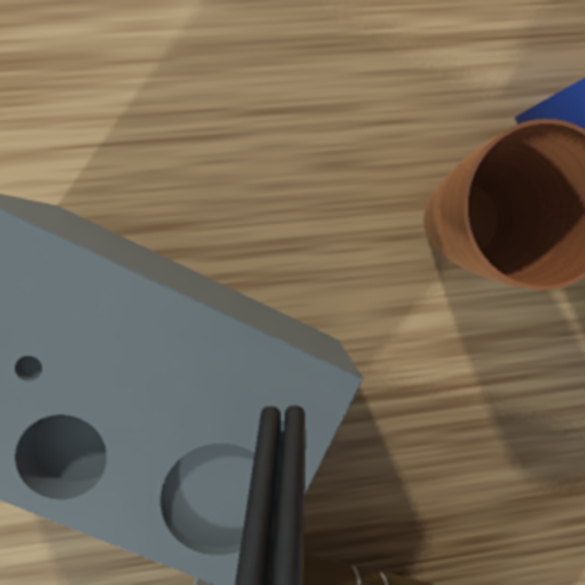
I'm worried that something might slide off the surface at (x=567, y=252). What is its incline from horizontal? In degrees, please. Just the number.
86

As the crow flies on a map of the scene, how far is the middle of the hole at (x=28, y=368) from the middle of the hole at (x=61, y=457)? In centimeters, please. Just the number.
2.5

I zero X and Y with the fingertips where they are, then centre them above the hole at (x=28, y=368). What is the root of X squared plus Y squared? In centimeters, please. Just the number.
6.7

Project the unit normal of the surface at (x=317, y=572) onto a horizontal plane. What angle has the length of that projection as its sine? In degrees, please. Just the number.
87

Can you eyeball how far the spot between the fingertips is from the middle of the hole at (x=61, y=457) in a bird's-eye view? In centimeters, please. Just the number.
6.0

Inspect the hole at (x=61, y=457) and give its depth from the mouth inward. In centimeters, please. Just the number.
1.1

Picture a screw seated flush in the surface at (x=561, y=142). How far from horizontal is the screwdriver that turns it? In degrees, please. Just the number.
3

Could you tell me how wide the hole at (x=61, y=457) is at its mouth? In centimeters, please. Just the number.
2.3

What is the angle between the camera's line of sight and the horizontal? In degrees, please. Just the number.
85

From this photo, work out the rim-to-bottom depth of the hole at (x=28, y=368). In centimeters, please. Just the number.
0.4

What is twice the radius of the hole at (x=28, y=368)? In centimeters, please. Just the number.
0.7

